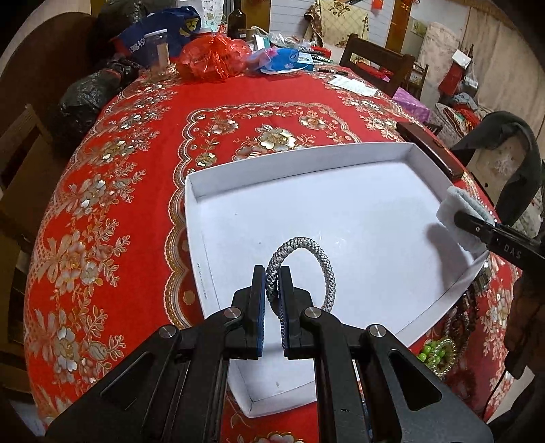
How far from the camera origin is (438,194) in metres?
0.24

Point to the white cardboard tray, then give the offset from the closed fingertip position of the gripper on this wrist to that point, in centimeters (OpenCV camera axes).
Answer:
(300, 160), offset (3.5, -10.5, 9.6)

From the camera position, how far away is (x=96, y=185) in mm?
225

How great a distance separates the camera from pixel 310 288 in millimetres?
166

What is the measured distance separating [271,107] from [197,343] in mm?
384

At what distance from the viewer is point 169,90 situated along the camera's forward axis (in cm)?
41.4

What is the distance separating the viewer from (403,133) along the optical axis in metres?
0.34

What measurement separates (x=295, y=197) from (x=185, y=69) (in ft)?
1.67

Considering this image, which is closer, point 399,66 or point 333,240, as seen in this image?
point 333,240

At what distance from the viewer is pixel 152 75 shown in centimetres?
47.6

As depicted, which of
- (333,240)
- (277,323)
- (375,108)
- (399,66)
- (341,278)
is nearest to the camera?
(277,323)

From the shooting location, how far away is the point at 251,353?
6.5cm

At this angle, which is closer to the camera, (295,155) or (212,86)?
(295,155)

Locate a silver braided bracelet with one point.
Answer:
(302, 269)

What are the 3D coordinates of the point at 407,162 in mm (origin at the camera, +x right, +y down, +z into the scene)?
(226, -100, 281)

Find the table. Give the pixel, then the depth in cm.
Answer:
[143, 204], 20.9 cm

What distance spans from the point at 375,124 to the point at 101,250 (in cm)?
48.5

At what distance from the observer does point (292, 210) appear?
21.1cm

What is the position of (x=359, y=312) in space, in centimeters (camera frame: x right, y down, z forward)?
(7.6, 7.5, 15.4)
